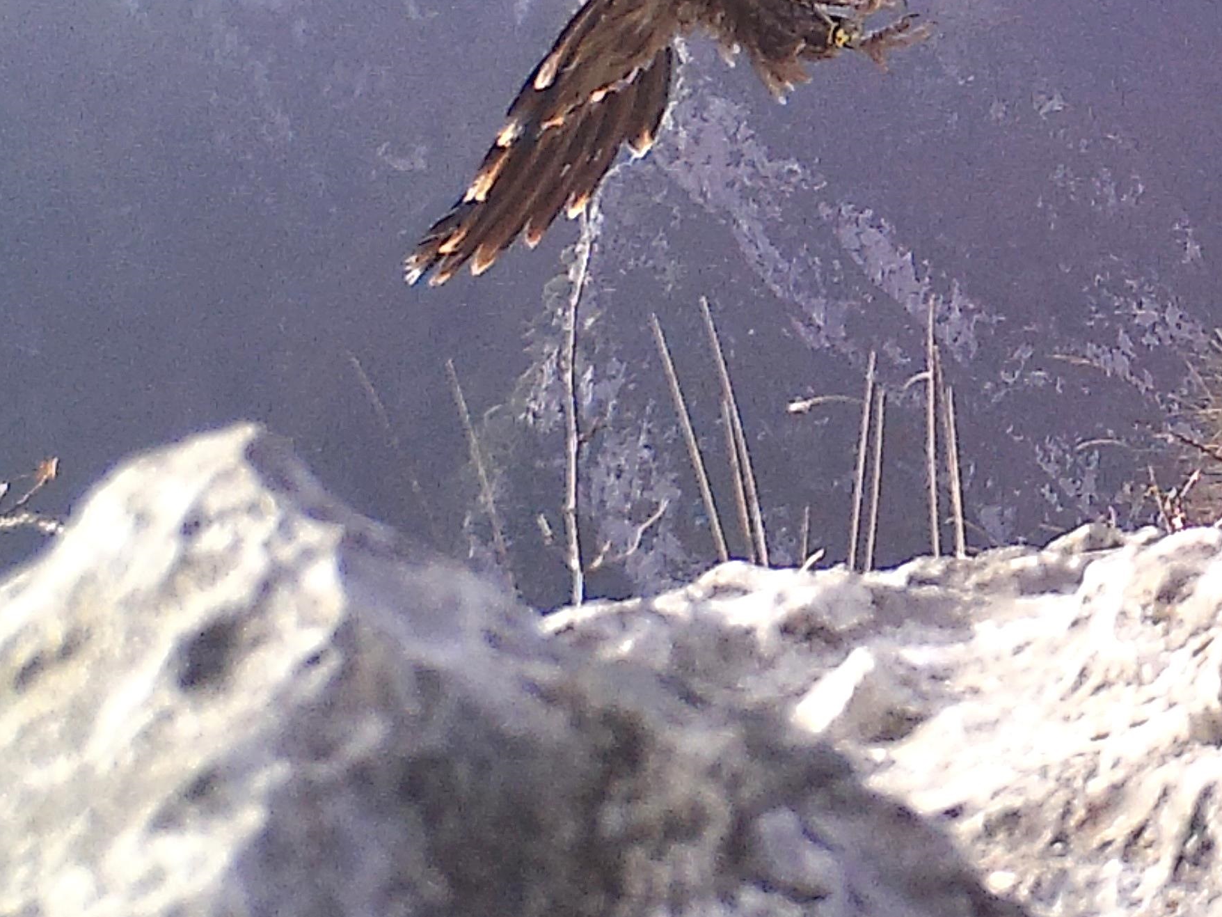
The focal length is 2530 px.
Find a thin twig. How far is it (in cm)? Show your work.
Position in the image: (575, 409)
Edges: (571, 603), (592, 202)
Size in the image = √((592 - 571)² + (603 - 202)²) = 402 px
Actual size ≈ 46.0 cm
Depth = focal length · actual size / size in the image = 2530 · 46.0 / 402 = 289.5 cm
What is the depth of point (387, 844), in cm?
148.6
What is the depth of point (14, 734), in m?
1.55
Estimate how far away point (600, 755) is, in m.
1.54
